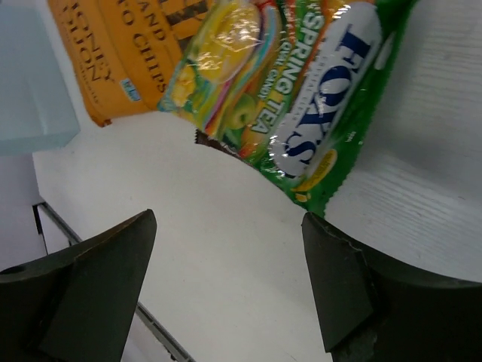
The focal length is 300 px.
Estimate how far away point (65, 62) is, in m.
0.46
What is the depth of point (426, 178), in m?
0.18
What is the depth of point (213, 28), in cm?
18.3
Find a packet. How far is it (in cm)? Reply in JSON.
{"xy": [280, 79], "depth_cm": 17.2}
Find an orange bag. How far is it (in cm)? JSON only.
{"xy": [126, 45], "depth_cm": 27.6}
